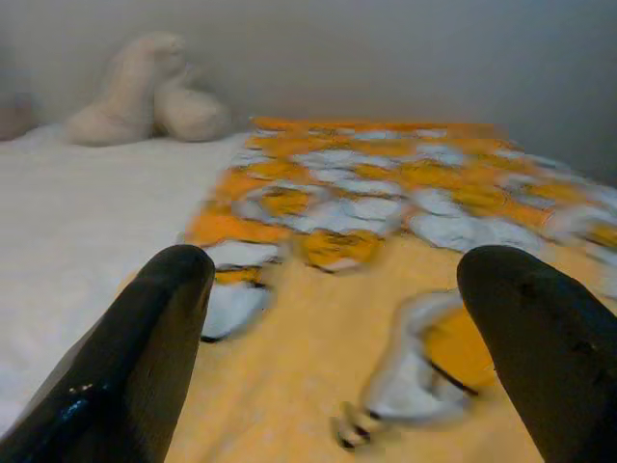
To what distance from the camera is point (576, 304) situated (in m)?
0.069

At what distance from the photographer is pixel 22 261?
1.854 ft

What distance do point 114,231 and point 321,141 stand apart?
64.0cm

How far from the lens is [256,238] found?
0.592 meters

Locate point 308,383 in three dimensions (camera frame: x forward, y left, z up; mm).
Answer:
(342, 0, -134)

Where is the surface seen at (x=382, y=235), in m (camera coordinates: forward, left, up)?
(0.596, -0.113, -0.011)

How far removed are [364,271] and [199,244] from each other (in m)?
0.245

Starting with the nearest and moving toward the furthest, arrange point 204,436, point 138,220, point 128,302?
point 128,302
point 204,436
point 138,220

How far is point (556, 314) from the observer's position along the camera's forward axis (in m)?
0.069

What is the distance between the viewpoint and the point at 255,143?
1.110 meters

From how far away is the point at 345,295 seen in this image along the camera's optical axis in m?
0.456

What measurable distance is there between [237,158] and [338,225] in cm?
44.4

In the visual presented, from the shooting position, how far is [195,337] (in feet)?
0.296

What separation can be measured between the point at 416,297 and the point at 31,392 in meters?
0.393

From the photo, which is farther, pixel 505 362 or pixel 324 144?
pixel 324 144

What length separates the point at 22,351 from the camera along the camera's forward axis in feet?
1.308

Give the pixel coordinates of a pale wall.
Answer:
(386, 59)
